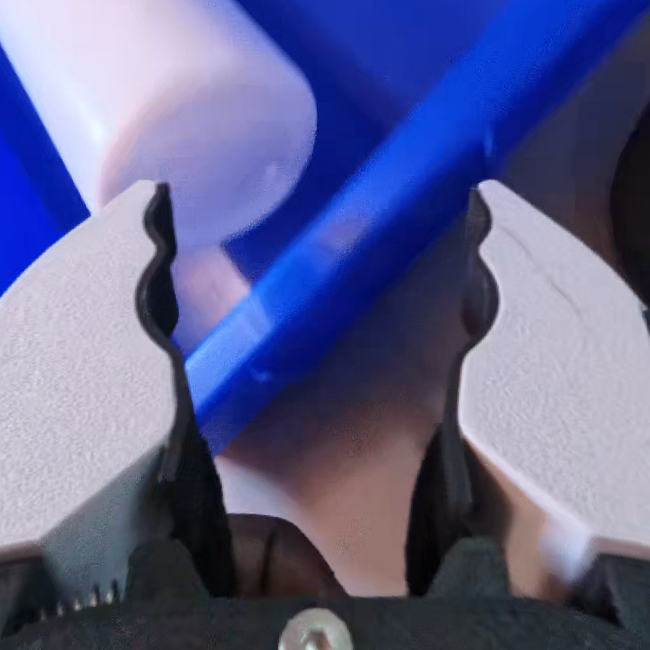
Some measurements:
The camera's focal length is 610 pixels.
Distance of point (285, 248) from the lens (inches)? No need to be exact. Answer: roughly 8in
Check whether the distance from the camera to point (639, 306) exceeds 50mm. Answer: yes
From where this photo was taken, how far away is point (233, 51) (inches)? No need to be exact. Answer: roughly 6in
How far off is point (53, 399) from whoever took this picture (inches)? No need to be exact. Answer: roughly 3in
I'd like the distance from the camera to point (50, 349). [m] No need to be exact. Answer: roughly 0.09m
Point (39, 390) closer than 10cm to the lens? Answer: yes
